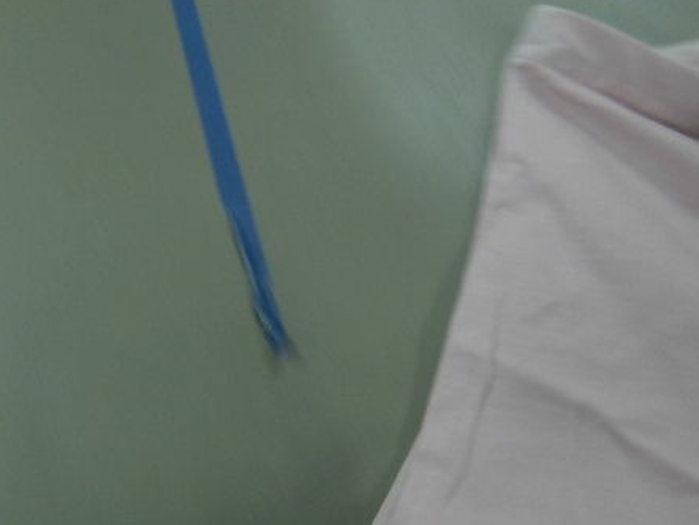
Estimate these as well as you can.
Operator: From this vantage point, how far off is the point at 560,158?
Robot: 25.9 centimetres
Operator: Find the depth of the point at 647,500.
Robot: 21.2 centimetres
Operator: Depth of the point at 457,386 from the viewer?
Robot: 22.9 centimetres
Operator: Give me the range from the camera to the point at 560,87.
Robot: 27.2 centimetres
